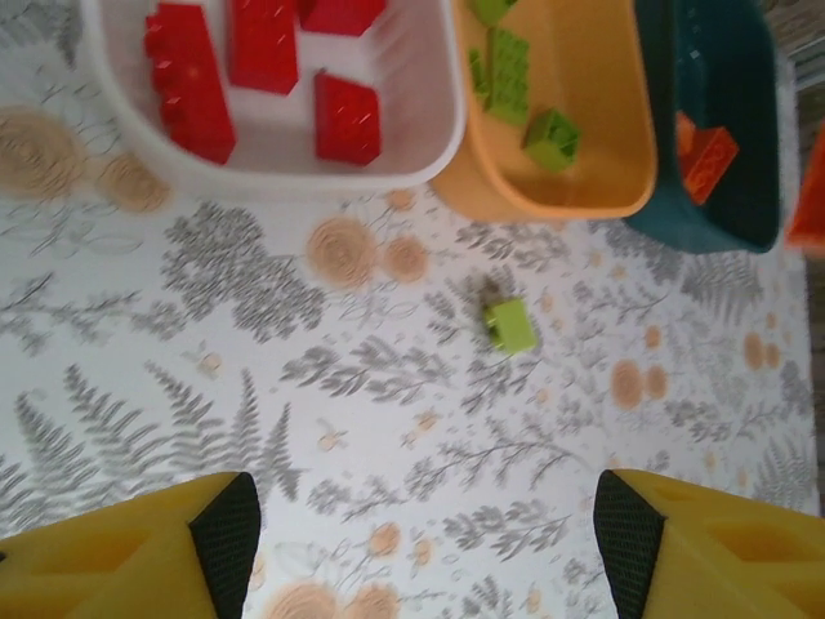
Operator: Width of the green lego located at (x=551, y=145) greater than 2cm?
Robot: Yes.
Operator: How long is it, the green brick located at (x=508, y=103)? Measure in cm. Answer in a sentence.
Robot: It's about 6.5cm long.
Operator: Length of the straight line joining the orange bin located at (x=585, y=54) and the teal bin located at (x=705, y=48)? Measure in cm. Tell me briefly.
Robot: Roughly 21.0cm in a straight line.
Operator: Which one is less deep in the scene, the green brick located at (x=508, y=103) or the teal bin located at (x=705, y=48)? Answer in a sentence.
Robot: The green brick is closest.
